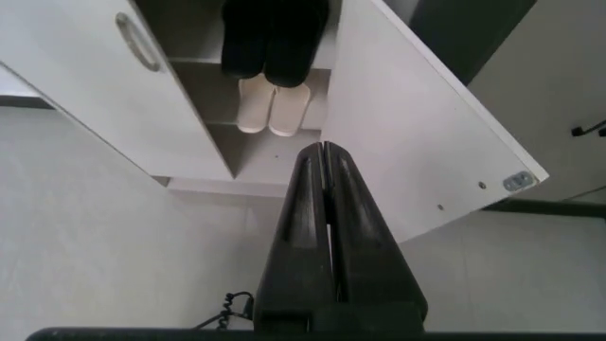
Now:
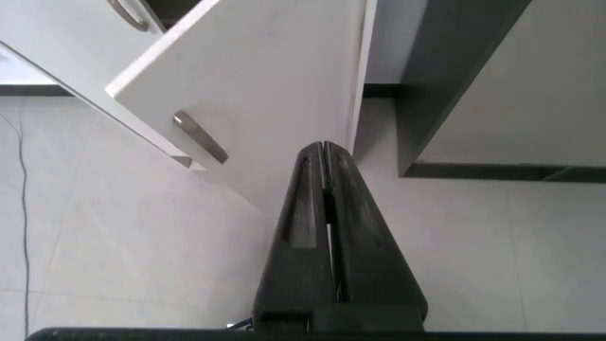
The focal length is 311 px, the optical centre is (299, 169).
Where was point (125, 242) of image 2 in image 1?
[94, 260]
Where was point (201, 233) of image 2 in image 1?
[175, 251]
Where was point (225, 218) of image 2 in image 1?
[201, 237]
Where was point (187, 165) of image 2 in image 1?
[165, 184]
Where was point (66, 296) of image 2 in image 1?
[22, 318]
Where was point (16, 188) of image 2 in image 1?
out of view
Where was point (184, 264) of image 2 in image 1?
[156, 283]
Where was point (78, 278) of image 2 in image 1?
[37, 299]
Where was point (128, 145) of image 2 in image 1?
[103, 161]
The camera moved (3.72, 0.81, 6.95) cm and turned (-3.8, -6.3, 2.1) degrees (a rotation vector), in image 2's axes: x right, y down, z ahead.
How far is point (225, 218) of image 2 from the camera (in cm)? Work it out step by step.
In image 1: (201, 237)
Lens distortion: small
With the camera's turn undone = (201, 237) rotated by (3.8, 6.3, -2.1) degrees = (240, 217)
Disparity in x = 240 − 225 = 15 px
Pixels from centre = 240 − 299 = -59 px
Depth = (focal length × move right − pixels from centre × move ahead) / disparity = (311 × 3.72 − (-59) × 6.95) / 15 = (1156.92 − (-410.05)) / 15 = 1566.97 / 15 = 104.5 cm
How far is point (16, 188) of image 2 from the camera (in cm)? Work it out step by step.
In image 1: out of view, so can't triangulate
Depth ≈ 121.7 cm
